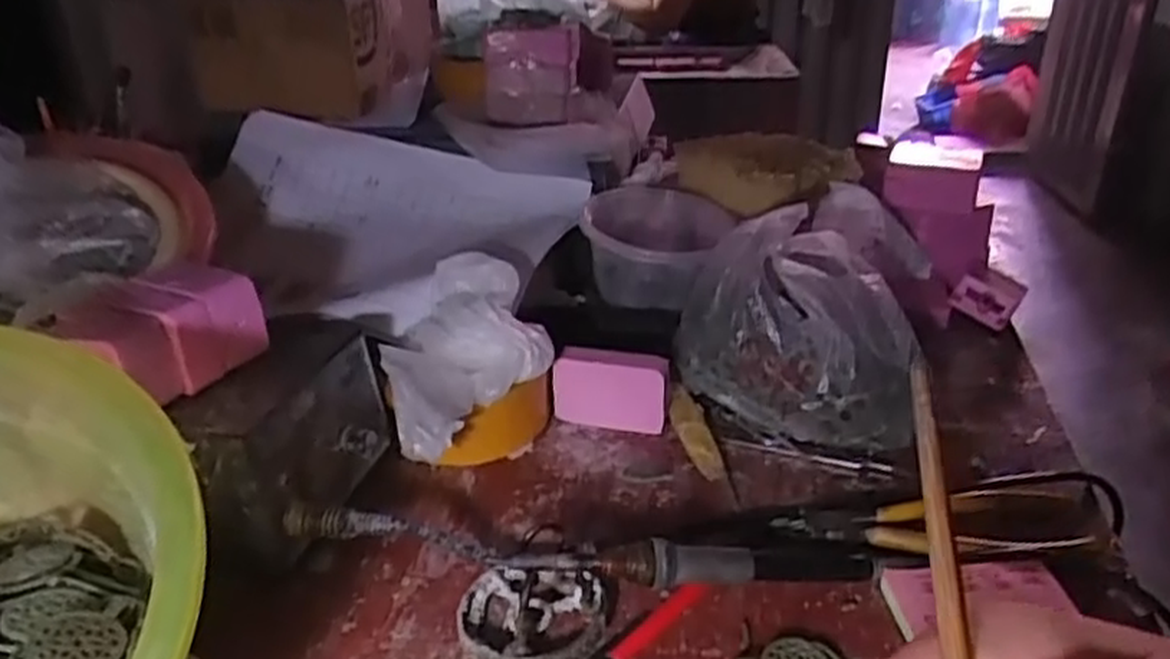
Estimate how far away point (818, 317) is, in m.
0.47
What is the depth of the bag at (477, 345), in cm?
48.7
